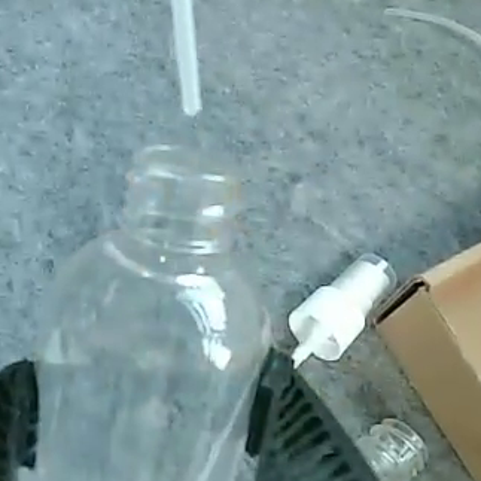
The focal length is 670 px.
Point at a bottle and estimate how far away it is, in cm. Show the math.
Pixel: (154, 343)
Endpoints: (38, 371), (253, 390)
Span in pixels = sqrt((253 - 38)**2 + (390 - 371)**2) = 216 px
True span ~ 4.0 cm
Depth = focal length * true span / span in pixels = 670 * 4.0 / 216 = 12.4 cm
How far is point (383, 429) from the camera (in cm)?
24.4
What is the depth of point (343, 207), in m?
0.284
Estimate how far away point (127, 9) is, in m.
0.320
